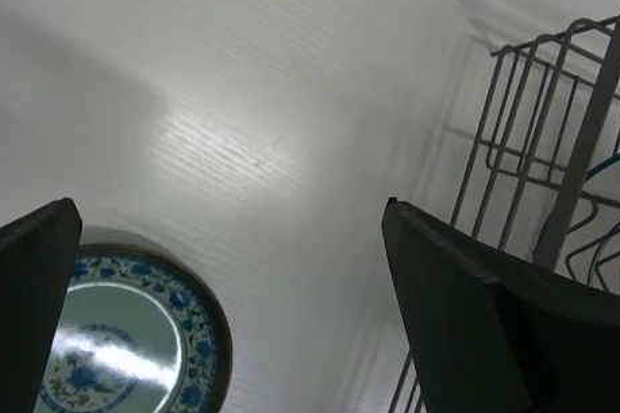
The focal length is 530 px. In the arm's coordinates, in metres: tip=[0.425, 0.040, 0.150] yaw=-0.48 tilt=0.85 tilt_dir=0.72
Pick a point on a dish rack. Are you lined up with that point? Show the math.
Dish rack: pixel (527, 166)
Where the gripper would land, going straight down: (137, 158)
Gap right in the picture ≈ 0.210 m
Gap up in the picture ≈ -0.009 m
Picture right, in the arm's axes = (cos(yaw), sin(yaw)) = (cos(-0.48), sin(-0.48)) = (0.887, -0.462)
Picture up, in the arm's axes = (-sin(yaw), cos(yaw)) = (0.462, 0.887)
Move = gap right × picture right + gap up × picture up = 0.210 × (0.887, -0.462) + (-0.009) × (0.462, 0.887) = (0.182, -0.105) m
New position = tip + move = (0.425, 0.040) + (0.182, -0.105) = (0.607, -0.065) m
Distance to move = √(0.182² + (-0.105)²) = 0.210 m
Lined up (within 0.02 m)? 0.210 ≥ 0.02, so no
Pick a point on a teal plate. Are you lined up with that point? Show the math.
Teal plate: pixel (134, 385)
Where the gripper would land, going straight down: (137, 158)
Gap right in the picture ≈ -0.005 m
Gap up in the picture ≈ -0.128 m
Picture right, in the arm's axes = (cos(yaw), sin(yaw)) = (cos(-0.48), sin(-0.48)) = (0.887, -0.462)
Picture up, in the arm's axes = (-sin(yaw), cos(yaw)) = (0.462, 0.887)
Move = gap right × picture right + gap up × picture up = -0.005 × (0.887, -0.462) + (-0.128) × (0.462, 0.887) = (-0.064, -0.111) m
New position = tip + move = (0.425, 0.040) + (-0.064, -0.111) = (0.361, -0.071) m
Distance to move = √((-0.064)² + (-0.111)²) = 0.128 m
Lined up (within 0.02 m)? 0.128 ≥ 0.02, so no
